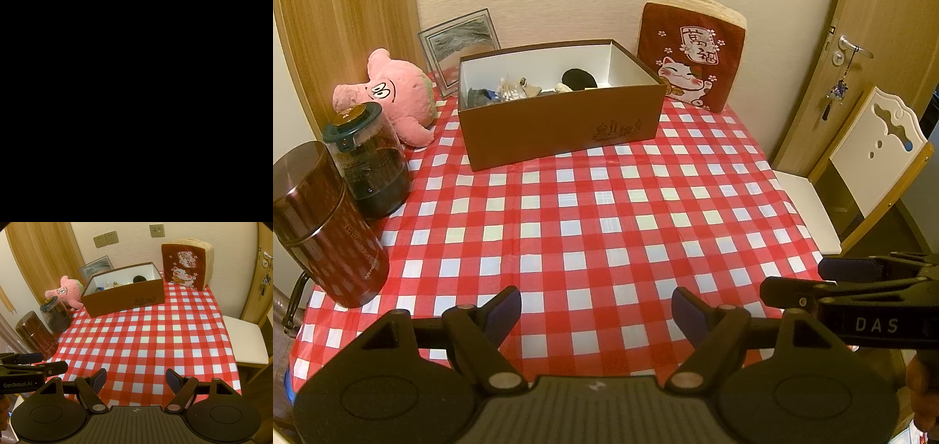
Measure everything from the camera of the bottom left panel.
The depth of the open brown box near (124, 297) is 19.3 inches.
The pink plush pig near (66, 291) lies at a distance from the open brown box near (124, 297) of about 13.1 inches.
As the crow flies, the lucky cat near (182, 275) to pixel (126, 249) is 16.8 inches.
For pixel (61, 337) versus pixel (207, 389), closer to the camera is pixel (207, 389).
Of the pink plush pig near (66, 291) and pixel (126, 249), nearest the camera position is the pink plush pig near (66, 291).
